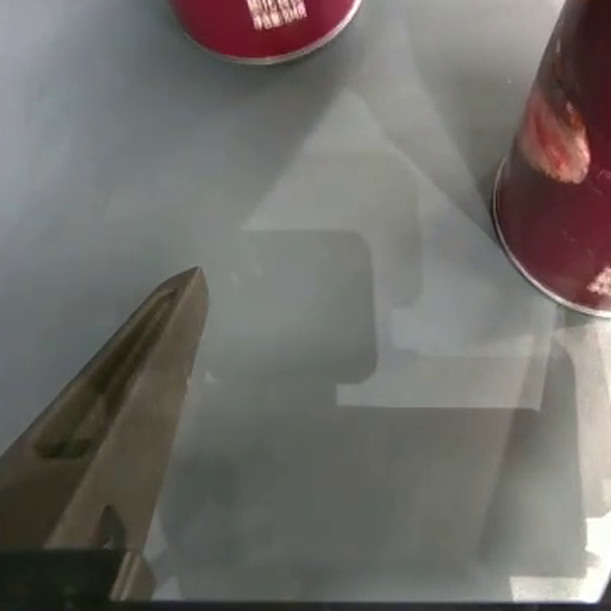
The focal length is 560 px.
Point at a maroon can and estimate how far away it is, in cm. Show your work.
Pixel: (252, 31)
Edge pixels: (185, 32), (340, 32)
Apparent span = 340 - 185 = 155 px
Physical span ~ 4.9 cm
Distance from the camera = focal length * physical span / apparent span = 560 * 4.9 / 155 = 17.7 cm
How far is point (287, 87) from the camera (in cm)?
18.8
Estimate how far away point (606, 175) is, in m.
0.107
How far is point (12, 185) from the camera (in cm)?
18.3
